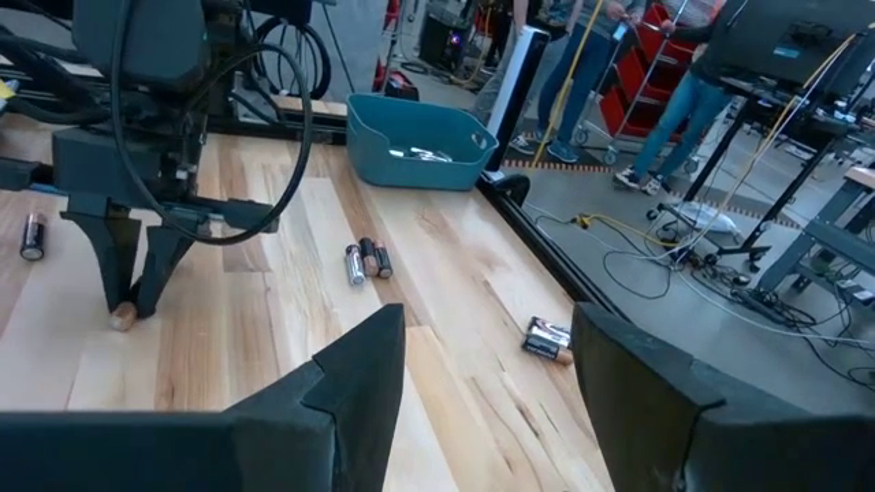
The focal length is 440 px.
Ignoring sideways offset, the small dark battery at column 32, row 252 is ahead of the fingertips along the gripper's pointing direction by 217 millimeters.
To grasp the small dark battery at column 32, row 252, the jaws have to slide left.
